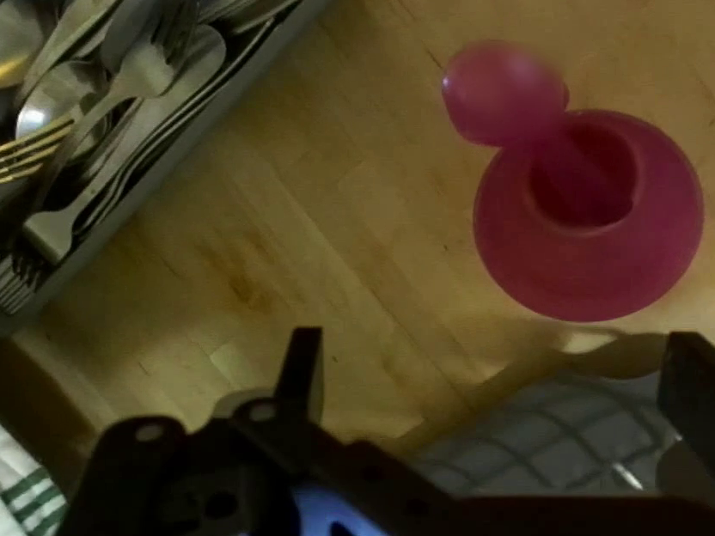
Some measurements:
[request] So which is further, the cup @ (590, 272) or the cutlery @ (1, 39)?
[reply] cutlery
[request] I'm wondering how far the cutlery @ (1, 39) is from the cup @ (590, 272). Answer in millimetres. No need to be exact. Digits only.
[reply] 326
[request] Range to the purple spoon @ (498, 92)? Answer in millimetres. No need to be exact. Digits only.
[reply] 173
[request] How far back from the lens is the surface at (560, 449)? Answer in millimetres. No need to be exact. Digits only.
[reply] 317
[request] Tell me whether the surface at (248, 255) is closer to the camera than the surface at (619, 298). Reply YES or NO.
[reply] NO
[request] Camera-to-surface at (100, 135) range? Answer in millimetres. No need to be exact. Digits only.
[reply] 333
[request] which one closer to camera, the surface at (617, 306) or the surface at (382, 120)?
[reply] surface at (617, 306)
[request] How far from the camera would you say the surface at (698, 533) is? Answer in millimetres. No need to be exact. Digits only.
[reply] 85
